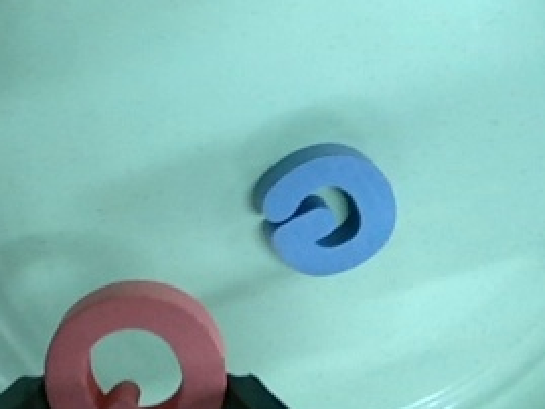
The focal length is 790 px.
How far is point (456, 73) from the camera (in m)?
0.183
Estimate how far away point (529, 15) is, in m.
0.180
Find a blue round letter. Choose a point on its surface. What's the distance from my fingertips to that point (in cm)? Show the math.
Where the fingertips would meet: pixel (139, 397), depth ~ 16.4 cm
Blue round letter: pixel (327, 211), depth ~ 18.6 cm
Ahead = object depth - fingertip depth = 18.6 - 16.4 = 2.2 cm
Right of the fingertips ~ 4.3 cm
Down from the fingertips ~ -3.6 cm
Straight-line distance = sqrt(ahead**2 + right**2 + down**2) = sqrt(2.2**2 + 4.3**2 + (-3.6)**2) = 6.0 cm
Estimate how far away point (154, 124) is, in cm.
18.2
